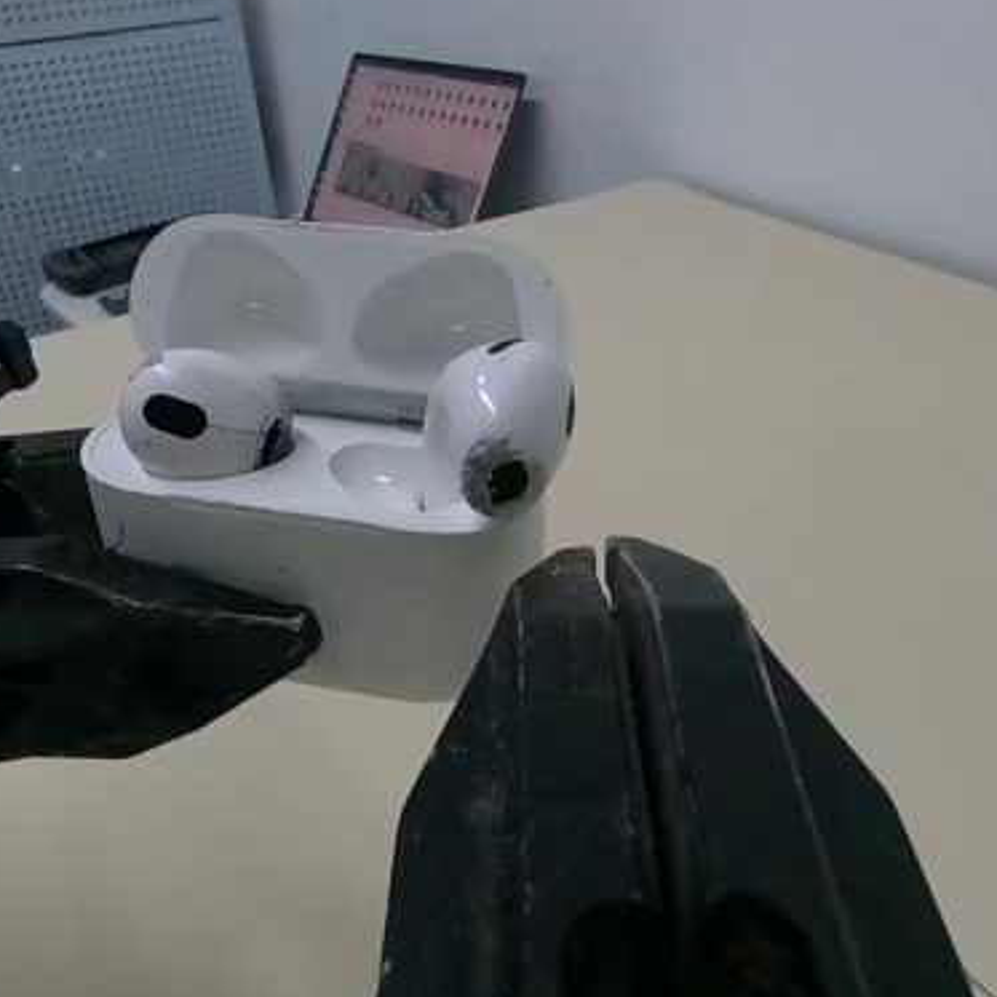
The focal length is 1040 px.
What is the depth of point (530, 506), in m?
0.120
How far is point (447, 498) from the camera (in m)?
0.122
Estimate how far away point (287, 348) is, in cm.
13.4
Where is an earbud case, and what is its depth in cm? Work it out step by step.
Position in the image: (356, 316)
Edges: (300, 602), (346, 228)
Size in pixels = sqrt((346 - 300)**2 + (602 - 228)**2) = 377 px
Real size ~ 4.6 cm
Distance = focal length * real size / size in pixels = 1040 * 4.6 / 377 = 12.7 cm
